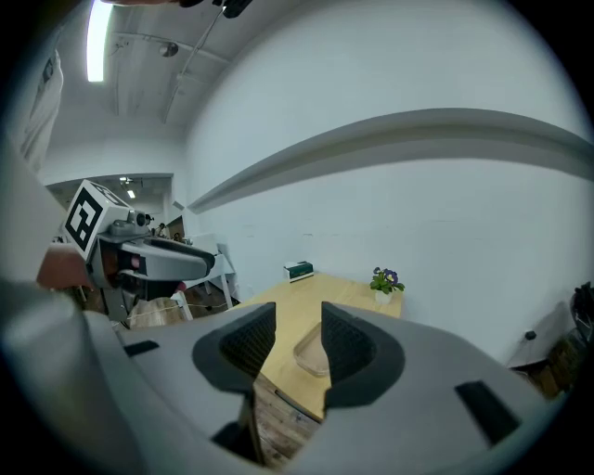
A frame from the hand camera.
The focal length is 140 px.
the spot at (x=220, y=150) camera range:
1.085 metres
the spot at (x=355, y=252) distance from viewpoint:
0.709 metres
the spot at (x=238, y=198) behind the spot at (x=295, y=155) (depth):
0.501 metres
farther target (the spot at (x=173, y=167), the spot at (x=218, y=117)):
the spot at (x=173, y=167)
